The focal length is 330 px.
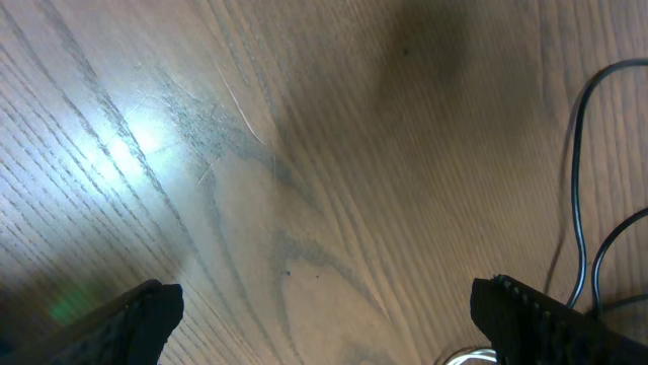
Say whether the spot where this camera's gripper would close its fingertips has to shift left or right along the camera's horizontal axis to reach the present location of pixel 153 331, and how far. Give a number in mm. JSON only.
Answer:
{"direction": "left", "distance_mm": 44}

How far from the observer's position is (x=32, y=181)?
0.181m

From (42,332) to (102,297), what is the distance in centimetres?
4.1

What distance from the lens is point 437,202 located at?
9.39 inches

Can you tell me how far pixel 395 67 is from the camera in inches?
8.18

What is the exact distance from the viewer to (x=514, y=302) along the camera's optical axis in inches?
3.10

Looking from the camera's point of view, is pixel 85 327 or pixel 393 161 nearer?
pixel 85 327

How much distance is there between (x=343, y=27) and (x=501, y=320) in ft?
0.570

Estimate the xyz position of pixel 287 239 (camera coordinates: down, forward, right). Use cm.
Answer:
(3.8, 22.1, -2.7)

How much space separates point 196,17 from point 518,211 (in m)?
0.261

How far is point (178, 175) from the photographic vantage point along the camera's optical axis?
19.6 cm

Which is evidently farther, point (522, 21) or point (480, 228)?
point (480, 228)

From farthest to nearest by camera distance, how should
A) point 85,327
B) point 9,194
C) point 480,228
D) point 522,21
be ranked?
point 480,228 > point 522,21 > point 9,194 > point 85,327

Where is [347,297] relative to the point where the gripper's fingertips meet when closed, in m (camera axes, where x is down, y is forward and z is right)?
(0.051, 0.146, 0.016)

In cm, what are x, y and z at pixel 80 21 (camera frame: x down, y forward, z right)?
(-8.3, 16.8, -12.7)

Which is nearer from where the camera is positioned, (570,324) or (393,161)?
(570,324)

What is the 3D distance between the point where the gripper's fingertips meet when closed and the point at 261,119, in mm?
132

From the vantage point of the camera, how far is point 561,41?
8.98 inches

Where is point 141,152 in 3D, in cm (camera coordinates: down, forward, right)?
(-1.8, 18.9, -10.7)

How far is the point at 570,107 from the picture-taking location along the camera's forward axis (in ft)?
0.798

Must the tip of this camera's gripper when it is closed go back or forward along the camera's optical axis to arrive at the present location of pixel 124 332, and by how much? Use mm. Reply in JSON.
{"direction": "back", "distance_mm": 22}

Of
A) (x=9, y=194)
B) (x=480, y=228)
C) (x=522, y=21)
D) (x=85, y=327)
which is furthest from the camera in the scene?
(x=480, y=228)

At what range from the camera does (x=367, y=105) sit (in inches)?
8.27

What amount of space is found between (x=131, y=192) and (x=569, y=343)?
21.0cm

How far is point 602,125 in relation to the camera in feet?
0.832

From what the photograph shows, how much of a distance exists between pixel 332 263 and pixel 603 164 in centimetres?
23.4

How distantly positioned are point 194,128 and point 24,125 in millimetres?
86
